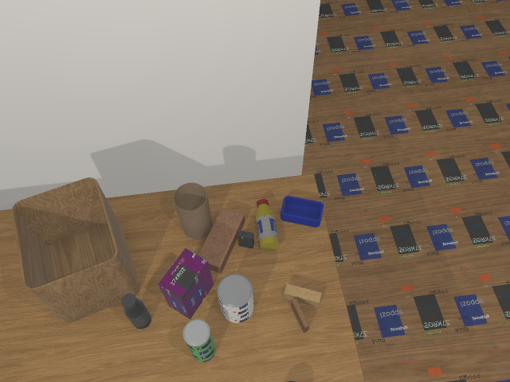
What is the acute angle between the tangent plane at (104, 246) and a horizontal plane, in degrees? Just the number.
0
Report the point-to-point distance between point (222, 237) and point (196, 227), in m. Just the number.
0.068
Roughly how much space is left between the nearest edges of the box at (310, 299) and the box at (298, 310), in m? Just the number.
0.007
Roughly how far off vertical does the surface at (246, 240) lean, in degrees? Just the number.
2
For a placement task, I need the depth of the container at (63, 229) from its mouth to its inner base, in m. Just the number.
0.192
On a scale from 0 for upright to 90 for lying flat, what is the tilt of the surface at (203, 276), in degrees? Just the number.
0
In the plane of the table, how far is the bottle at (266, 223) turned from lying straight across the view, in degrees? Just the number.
82
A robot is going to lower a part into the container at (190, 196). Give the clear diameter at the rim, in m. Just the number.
0.076
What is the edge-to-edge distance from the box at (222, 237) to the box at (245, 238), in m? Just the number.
0.009
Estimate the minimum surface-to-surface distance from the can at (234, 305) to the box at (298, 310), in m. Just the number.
0.085
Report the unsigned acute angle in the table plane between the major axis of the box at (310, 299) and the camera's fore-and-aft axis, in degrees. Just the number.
72
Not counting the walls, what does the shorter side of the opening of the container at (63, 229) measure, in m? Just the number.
0.177
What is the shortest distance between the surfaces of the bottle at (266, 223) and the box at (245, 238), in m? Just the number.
0.013
